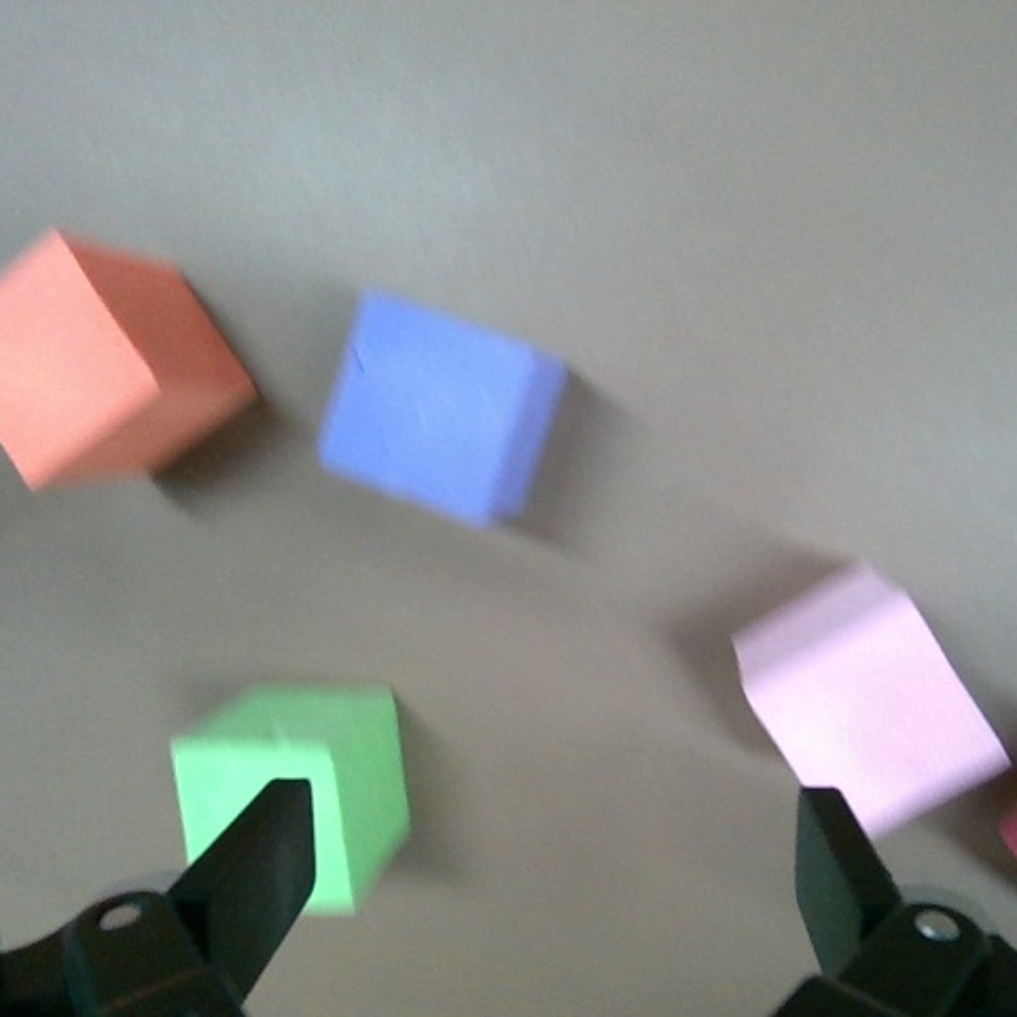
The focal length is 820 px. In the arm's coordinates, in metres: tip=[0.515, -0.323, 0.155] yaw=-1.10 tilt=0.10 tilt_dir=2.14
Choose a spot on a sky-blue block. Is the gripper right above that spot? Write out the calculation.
Sky-blue block: pixel (443, 403)
Spot straight below the gripper: (622, 633)
Offset right in the picture ~ -0.051 m
Offset up in the picture ~ 0.089 m
Picture right, in the arm's axes = (cos(yaw), sin(yaw)) = (cos(-1.10), sin(-1.10)) = (0.454, -0.891)
Picture up, in the arm's axes = (-sin(yaw), cos(yaw)) = (0.891, 0.454)
Move = offset right * picture right + offset up * picture up = -0.051 * (0.454, -0.891) + 0.089 * (0.891, 0.454) = (0.056, 0.086) m
New position = tip + move = (0.515, -0.323) + (0.056, 0.086) = (0.571, -0.237) m
Distance to move = sqrt(0.056**2 + 0.086**2) = 0.103 m
Lined up (within 0.02 m)? 0.103 >= 0.02, so no
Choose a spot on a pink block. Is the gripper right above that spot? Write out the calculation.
Pink block: pixel (852, 689)
Spot straight below the gripper: (622, 633)
Offset right in the picture ~ 0.076 m
Offset up in the picture ~ -0.002 m
Picture right, in the arm's axes = (cos(yaw), sin(yaw)) = (cos(-1.10), sin(-1.10)) = (0.454, -0.891)
Picture up, in the arm's axes = (-sin(yaw), cos(yaw)) = (0.891, 0.454)
Move = offset right * picture right + offset up * picture up = 0.076 * (0.454, -0.891) + (-0.002) * (0.891, 0.454) = (0.033, -0.069) m
New position = tip + move = (0.515, -0.323) + (0.033, -0.069) = (0.548, -0.392) m
Distance to move = sqrt(0.033**2 + (-0.069)**2) = 0.076 m
Lined up (within 0.02 m)? 0.076 >= 0.02, so no
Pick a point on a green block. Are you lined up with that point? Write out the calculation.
Green block: pixel (327, 736)
Spot straight below the gripper: (622, 633)
Offset right in the picture ~ -0.104 m
Offset up in the picture ~ -0.027 m
Picture right, in the arm's axes = (cos(yaw), sin(yaw)) = (cos(-1.10), sin(-1.10)) = (0.454, -0.891)
Picture up, in the arm's axes = (-sin(yaw), cos(yaw)) = (0.891, 0.454)
Move = offset right * picture right + offset up * picture up = -0.104 * (0.454, -0.891) + (-0.027) * (0.891, 0.454) = (-0.071, 0.080) m
New position = tip + move = (0.515, -0.323) + (-0.071, 0.080) = (0.444, -0.243) m
Distance to move = sqrt((-0.071)**2 + 0.080**2) = 0.107 m
Lined up (within 0.02 m)? 0.107 >= 0.02, so no
